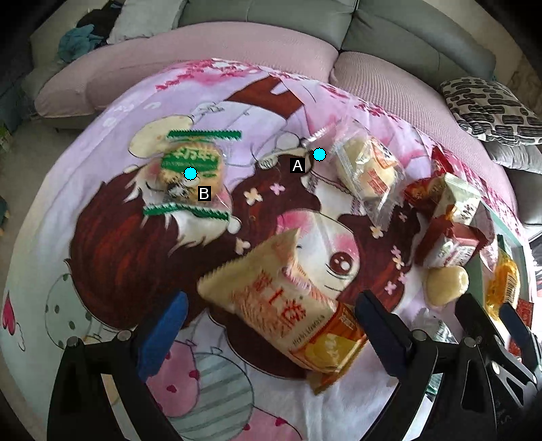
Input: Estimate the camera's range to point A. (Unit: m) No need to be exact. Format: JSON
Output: {"result_m": 0.16}
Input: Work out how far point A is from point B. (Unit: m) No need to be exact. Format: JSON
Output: {"result_m": 0.10}
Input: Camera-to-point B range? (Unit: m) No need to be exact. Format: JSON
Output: {"result_m": 0.14}
